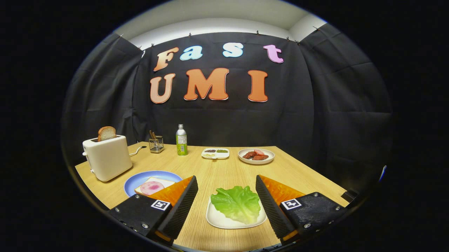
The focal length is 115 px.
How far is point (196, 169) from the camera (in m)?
0.465
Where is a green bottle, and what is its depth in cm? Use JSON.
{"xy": [181, 140], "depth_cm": 61.1}
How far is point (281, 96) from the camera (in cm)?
82.4
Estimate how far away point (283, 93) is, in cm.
81.7
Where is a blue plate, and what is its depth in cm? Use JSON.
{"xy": [155, 173], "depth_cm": 31.9}
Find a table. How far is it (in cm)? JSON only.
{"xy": [224, 168], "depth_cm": 49.2}
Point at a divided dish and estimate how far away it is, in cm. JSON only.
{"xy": [215, 153], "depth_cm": 64.3}
